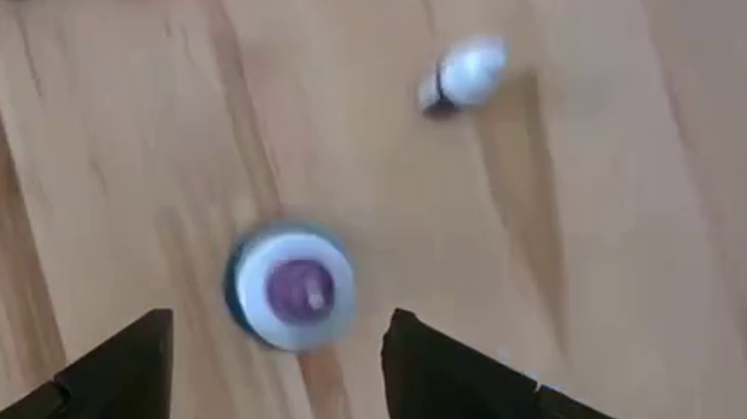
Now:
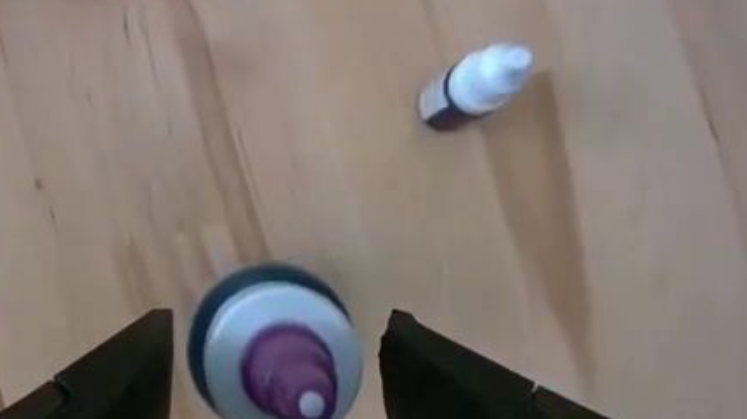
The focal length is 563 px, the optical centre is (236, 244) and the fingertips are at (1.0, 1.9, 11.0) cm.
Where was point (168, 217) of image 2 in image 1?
[203, 192]
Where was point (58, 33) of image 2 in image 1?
[111, 34]
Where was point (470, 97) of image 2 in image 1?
[459, 92]
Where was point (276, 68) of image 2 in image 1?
[295, 62]
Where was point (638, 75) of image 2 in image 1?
[614, 73]
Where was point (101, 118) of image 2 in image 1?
[146, 107]
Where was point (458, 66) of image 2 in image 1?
[449, 63]
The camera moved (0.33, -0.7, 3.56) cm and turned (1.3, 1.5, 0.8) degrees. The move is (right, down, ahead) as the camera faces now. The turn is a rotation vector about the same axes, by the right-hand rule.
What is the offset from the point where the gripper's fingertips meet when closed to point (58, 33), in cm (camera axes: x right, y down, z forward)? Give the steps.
Same point in image 1: (111, 34)
Lens distortion: small
With the camera's turn undone = (111, 34) rotated by (-1.3, -1.5, -0.8) degrees = (94, 49)
Shift in x = 94 - 58 = 36 px
Pixels from centre = 94 - 236 = -142 px
Depth = (focal length * move right - pixels from centre * move ahead) / shift = (563 * 0.33 - (-142) * 3.56) / 36 = (185.79 - (-505.52)) / 36 = 691.31 / 36 = 19.2 cm
Right of the camera = (x - centre x) * depth / focal length = (58 - 236) * 19.2 / 563 = -6.1 cm
Down from the camera = (y - centre y) * depth / focal length = (33 - 244) * 19.2 / 563 = -7.2 cm
From the fingertips = (right, down, depth) - fingertips = (-6.1, -7.2, 19.2) - (1.0, 1.9, 11.0) = (-7.1, -9.1, 8.2) cm
Between the fingers? no
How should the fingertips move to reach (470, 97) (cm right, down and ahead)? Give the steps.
Same point in image 1: (459, 92)
Lens distortion: small
With the camera's turn undone = (459, 92) rotated by (-1.3, -1.5, -0.8) degrees = (439, 104)
Shift in x = 439 - 470 = -31 px
Pixels from centre = 439 - 236 = 203 px
Depth = (focal length * move right - pixels from centre * move ahead) / shift = (563 * 0.33 - 203 * 3.56) / (-31) = (185.79 - 722.68) / (-31) = -536.89 / (-31) = 17.3 cm
Right of the camera = (x - centre x) * depth / focal length = (470 - 236) * 17.3 / 563 = 7.2 cm
Down from the camera = (y - centre y) * depth / focal length = (97 - 244) * 17.3 / 563 = -4.5 cm
From the fingertips = (right, down, depth) - fingertips = (7.2, -4.5, 17.3) - (1.0, 1.9, 11.0) = (6.2, -6.4, 6.3) cm
Between the fingers? no
